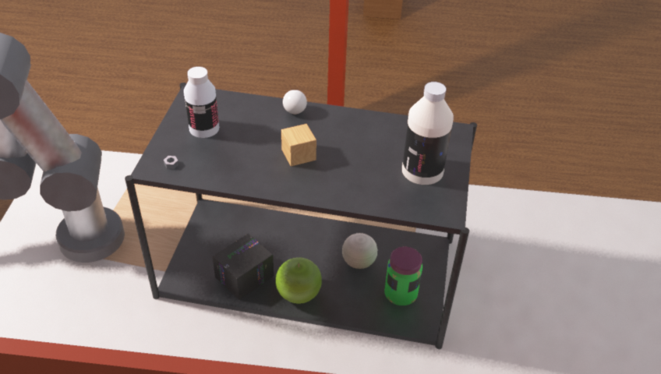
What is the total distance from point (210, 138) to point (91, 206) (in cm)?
29.8

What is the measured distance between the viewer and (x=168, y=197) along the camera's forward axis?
4.949ft

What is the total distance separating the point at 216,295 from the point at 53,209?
0.422 metres

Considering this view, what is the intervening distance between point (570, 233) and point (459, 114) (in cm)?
180.1

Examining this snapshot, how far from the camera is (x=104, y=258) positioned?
1.379 meters

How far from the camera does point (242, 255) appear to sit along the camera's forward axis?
1302 mm

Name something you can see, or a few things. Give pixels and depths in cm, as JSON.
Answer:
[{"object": "ball", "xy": [295, 102], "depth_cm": 121.1}, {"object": "bottle", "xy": [428, 136], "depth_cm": 105.3}]

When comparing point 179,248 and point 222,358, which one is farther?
point 179,248

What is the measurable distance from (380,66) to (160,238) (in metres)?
2.234

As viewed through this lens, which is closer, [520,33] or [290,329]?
[290,329]

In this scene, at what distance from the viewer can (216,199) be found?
150.7 cm

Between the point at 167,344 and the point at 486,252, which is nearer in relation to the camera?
the point at 167,344

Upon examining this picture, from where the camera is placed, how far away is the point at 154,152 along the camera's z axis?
1.159 meters

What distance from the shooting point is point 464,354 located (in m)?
1.249

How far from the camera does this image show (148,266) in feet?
4.108

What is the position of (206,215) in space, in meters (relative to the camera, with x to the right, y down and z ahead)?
(-0.250, 0.058, 1.458)

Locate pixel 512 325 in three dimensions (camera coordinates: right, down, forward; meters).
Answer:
(0.328, 0.249, 1.297)

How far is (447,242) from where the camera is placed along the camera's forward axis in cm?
142.1
